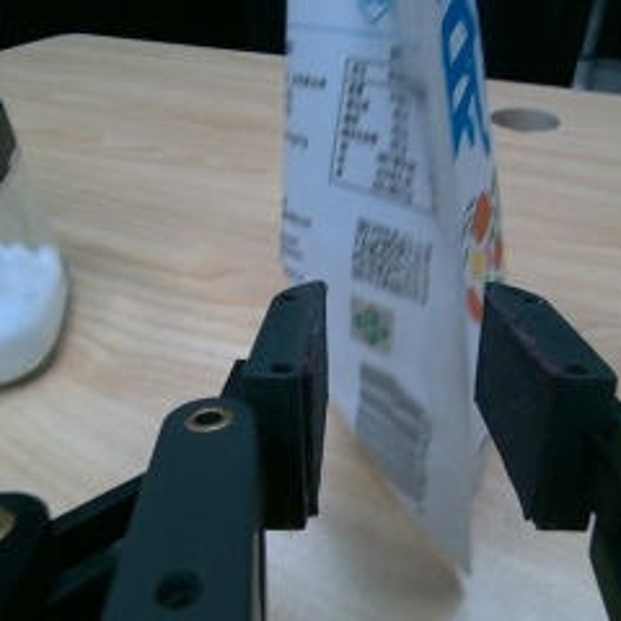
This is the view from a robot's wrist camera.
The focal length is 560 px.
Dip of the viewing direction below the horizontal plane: 38 degrees
